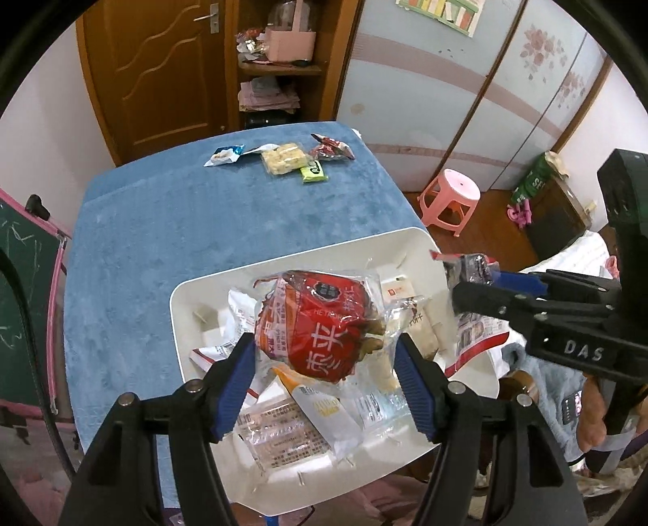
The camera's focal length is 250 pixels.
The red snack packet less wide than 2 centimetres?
no
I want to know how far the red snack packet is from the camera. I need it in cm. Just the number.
9.4
